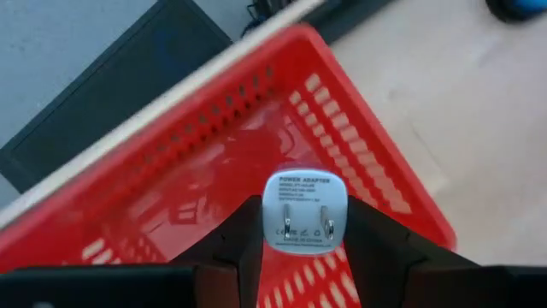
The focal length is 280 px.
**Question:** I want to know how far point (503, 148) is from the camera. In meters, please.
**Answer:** about 0.170 m

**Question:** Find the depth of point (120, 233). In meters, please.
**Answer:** about 0.143 m

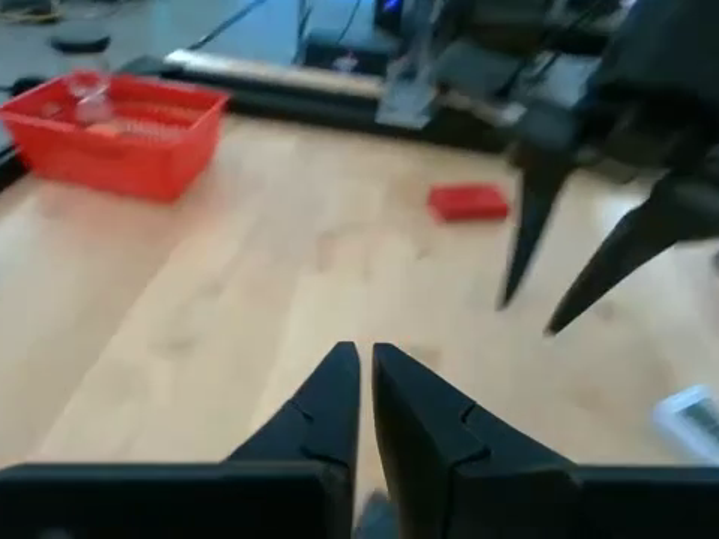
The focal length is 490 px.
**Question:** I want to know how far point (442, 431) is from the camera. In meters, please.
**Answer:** about 0.067 m

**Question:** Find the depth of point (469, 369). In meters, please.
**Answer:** about 0.289 m

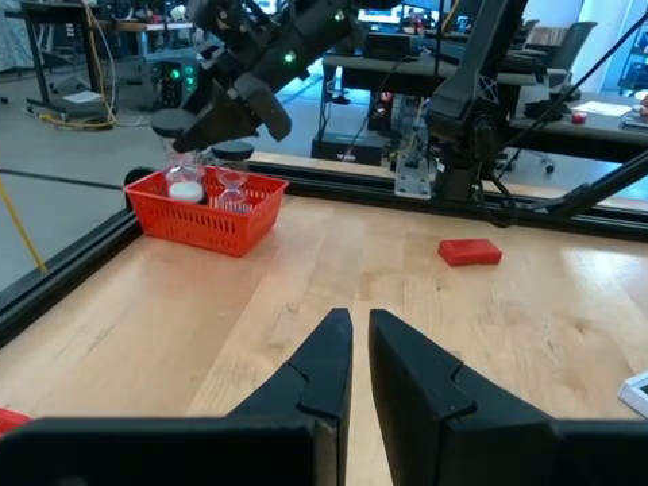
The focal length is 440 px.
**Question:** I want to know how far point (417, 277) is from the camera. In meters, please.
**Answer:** about 0.458 m

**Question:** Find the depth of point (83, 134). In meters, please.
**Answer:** about 3.573 m

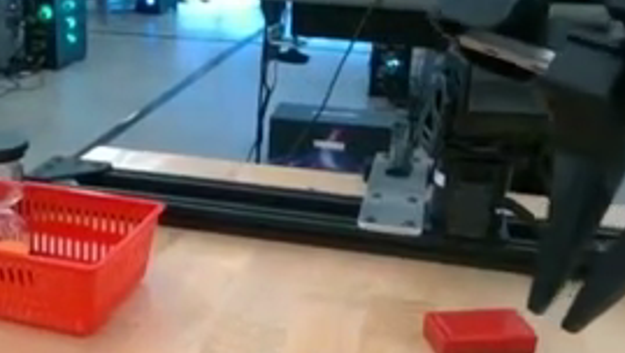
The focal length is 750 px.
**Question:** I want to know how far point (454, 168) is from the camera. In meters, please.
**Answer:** about 0.594 m

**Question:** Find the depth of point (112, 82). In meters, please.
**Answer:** about 4.208 m

